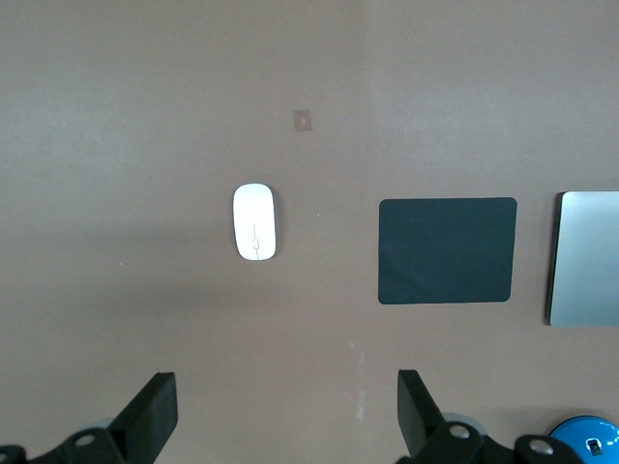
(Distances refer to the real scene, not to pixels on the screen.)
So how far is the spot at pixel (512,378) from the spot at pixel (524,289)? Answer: 151 mm
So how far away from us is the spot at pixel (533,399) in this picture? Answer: 612 mm
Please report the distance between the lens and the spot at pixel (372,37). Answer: 517 mm
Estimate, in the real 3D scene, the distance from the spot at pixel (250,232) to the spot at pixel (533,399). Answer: 535 mm
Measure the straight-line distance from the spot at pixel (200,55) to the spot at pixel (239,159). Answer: 152 mm
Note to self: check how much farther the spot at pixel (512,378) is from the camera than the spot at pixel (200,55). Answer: 88 mm
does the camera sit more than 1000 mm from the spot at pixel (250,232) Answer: No
